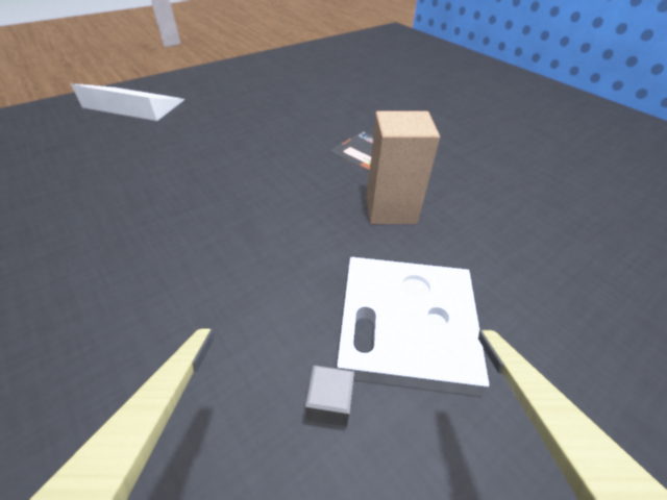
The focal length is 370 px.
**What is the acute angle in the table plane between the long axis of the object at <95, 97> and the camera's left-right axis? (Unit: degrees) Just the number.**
16

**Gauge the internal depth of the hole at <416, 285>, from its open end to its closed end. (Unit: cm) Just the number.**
0.5

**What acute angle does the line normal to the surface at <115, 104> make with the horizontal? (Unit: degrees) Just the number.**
0

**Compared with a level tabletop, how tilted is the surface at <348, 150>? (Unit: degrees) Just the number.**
0

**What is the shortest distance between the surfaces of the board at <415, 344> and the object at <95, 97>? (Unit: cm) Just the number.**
29.2

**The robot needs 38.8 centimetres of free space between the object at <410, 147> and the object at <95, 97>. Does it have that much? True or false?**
False

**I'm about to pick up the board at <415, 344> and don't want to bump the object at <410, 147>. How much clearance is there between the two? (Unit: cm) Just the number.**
4.9

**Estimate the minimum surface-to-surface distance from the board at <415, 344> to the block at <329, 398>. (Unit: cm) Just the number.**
0.4

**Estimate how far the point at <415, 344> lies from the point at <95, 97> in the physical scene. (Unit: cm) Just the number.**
42.5

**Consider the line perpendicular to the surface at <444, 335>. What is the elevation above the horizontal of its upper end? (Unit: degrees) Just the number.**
90

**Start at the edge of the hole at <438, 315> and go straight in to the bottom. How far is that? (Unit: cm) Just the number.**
0.9

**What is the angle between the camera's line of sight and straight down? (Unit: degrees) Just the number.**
43

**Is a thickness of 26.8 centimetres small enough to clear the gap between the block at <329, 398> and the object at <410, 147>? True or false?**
False

